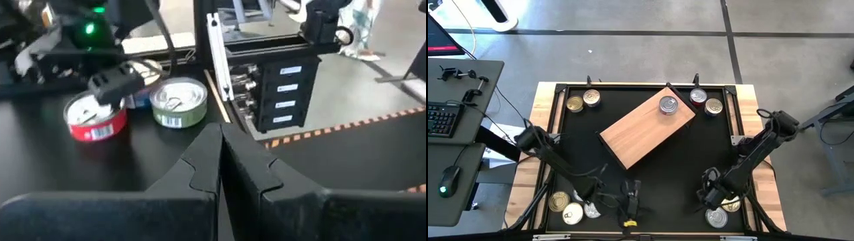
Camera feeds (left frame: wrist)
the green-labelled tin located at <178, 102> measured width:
8.4 cm
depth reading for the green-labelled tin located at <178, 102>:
41.7 cm
